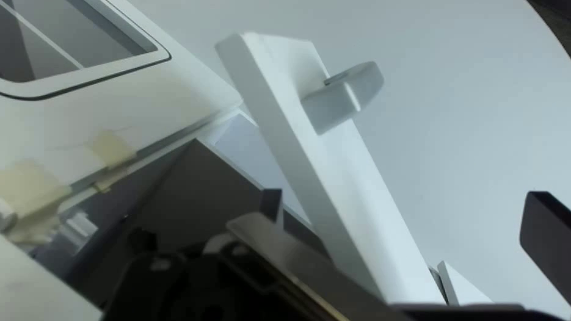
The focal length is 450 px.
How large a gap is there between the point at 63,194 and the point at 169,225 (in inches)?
6.59

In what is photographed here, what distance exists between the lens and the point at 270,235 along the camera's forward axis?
0.112m

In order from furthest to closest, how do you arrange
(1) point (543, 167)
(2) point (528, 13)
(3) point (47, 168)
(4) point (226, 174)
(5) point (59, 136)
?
1. (1) point (543, 167)
2. (2) point (528, 13)
3. (4) point (226, 174)
4. (5) point (59, 136)
5. (3) point (47, 168)

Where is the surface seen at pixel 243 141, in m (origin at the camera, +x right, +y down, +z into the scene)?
(-0.039, -0.018, 0.427)

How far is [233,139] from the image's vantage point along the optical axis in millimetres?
427

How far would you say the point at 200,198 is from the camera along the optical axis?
323 millimetres

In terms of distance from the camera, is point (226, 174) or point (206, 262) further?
point (226, 174)

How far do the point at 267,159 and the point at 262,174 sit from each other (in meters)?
0.015

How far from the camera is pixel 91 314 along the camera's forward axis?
5.48 inches

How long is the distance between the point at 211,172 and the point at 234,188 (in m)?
0.020

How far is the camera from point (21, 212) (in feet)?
0.490

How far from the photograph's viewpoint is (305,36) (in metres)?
0.464

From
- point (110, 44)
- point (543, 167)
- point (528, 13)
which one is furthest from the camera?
point (543, 167)

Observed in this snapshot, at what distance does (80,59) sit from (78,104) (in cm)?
18.1

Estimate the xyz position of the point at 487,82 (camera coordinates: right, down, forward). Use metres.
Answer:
(0.206, -0.080, 0.443)

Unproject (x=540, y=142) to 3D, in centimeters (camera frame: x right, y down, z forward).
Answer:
(26.4, -1.9, 44.7)

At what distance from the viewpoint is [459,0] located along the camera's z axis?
430 millimetres

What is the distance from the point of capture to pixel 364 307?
0.276 ft

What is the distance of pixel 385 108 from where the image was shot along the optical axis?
467 millimetres

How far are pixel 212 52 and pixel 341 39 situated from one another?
138mm

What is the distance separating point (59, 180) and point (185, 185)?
0.151 meters

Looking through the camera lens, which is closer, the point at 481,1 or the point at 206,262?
the point at 206,262

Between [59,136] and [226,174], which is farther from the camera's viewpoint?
[226,174]
